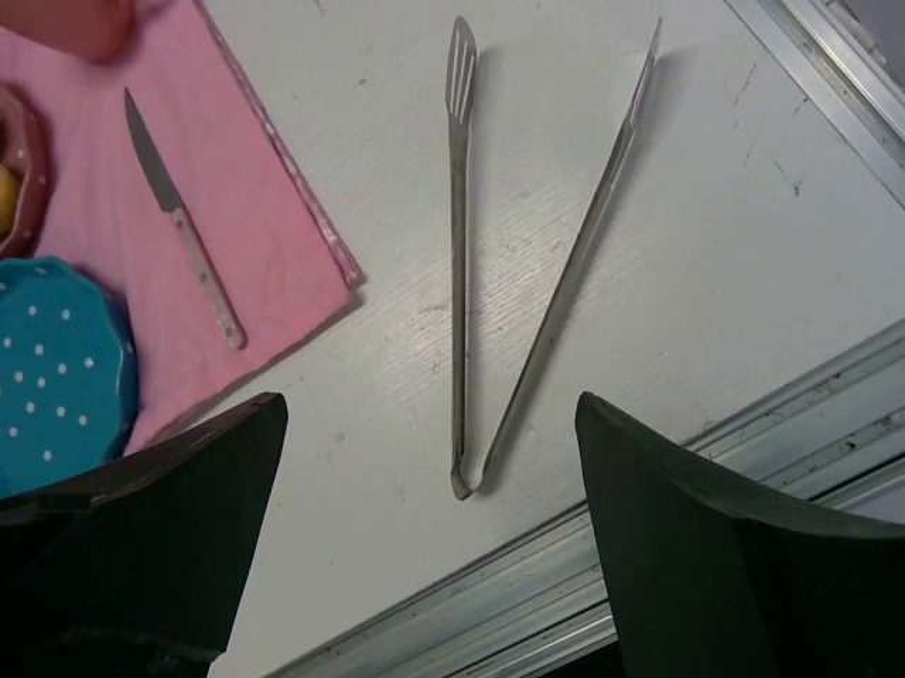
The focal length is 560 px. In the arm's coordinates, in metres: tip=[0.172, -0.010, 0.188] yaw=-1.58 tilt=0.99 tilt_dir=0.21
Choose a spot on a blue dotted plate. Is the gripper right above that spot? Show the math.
Blue dotted plate: pixel (67, 353)
Spot straight below the gripper: (542, 397)
Gap right in the image ≈ -0.359 m
Gap up in the image ≈ 0.029 m
Image right, in the arm's axes = (cos(yaw), sin(yaw)) = (cos(-1.58), sin(-1.58)) = (-0.009, -1.000)
Image up, in the arm's axes = (-sin(yaw), cos(yaw)) = (1.000, -0.009)
Move = gap right · image right + gap up · image up = -0.359 · (-0.009, -1.000) + 0.029 · (1.000, -0.009) = (0.032, 0.359) m
Target = tip + move = (0.172, -0.010) + (0.032, 0.359) = (0.204, 0.349) m
Length of the move = √(0.032² + 0.359²) = 0.360 m
Lined up (within 0.02 m)? 0.360 ≥ 0.02, so no
